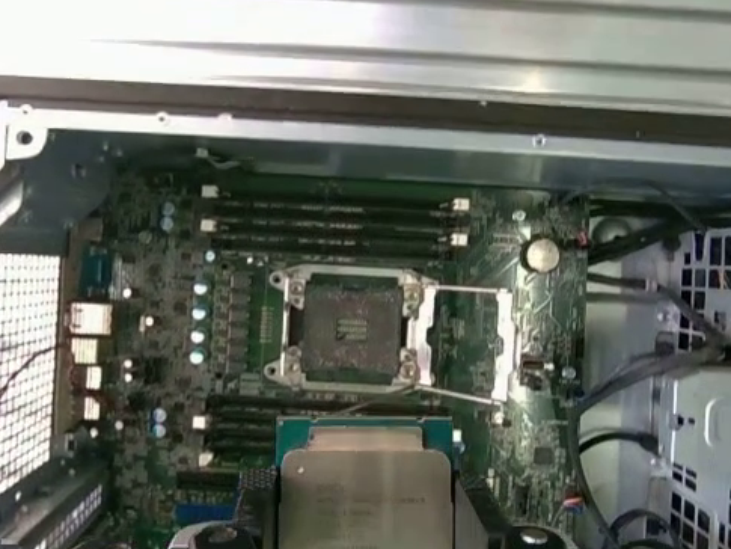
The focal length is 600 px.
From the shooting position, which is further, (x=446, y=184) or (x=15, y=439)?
(x=446, y=184)

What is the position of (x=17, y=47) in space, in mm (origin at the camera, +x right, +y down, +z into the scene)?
(-227, -148, 370)

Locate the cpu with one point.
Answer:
(363,518)

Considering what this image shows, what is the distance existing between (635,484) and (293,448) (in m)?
0.32

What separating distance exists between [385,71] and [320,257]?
131mm

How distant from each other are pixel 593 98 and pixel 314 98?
257 mm

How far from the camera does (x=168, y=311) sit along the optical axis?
357mm

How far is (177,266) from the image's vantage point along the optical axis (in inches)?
14.06

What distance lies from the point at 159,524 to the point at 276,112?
0.27 meters

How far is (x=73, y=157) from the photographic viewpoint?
0.26 meters

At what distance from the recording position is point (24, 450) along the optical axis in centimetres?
28.9

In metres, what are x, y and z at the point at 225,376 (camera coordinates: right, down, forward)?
(-0.085, 0.062, 0.361)

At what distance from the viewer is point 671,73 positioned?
0.40m

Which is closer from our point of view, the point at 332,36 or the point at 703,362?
the point at 703,362

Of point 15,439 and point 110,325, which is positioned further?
point 110,325

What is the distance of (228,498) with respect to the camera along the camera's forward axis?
0.36 m

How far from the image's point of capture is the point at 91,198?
29.6 cm

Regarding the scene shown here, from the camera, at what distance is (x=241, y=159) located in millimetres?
321
